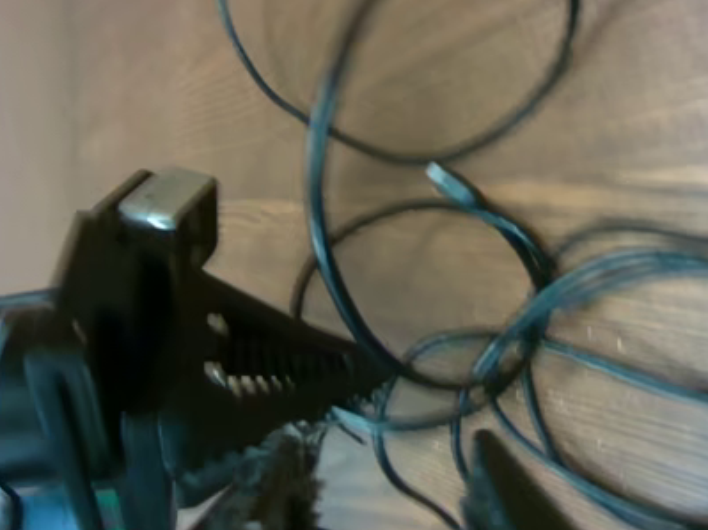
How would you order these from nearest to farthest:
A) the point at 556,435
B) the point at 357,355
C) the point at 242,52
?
1. the point at 357,355
2. the point at 556,435
3. the point at 242,52

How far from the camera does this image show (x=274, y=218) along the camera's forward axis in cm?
41.3

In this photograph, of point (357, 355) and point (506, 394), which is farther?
point (506, 394)

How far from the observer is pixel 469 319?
277 mm

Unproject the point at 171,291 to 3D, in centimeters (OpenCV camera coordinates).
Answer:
(-5.8, 0.8, 19.1)

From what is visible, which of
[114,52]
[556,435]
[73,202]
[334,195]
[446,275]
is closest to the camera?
[556,435]

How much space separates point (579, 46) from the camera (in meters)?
0.223

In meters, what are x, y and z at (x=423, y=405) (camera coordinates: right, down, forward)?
(0.037, 0.074, 0.305)

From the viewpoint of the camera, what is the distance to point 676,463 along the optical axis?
203mm

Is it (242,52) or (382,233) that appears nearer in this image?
(382,233)

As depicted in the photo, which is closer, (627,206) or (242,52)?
(627,206)

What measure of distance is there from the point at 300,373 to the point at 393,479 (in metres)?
0.156

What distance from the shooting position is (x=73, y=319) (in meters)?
0.154

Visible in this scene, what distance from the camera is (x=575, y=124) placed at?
0.742 feet

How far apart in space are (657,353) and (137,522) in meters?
0.185

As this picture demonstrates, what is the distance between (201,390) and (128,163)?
0.544 m

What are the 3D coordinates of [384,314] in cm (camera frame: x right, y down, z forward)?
(1.8, 2.8, 32.6)

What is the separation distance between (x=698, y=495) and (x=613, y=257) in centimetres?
9.0

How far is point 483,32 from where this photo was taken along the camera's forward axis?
260 mm

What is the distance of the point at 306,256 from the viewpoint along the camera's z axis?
385 millimetres

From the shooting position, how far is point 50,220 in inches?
32.32

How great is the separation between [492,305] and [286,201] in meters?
0.184

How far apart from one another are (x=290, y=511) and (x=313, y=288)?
303 mm
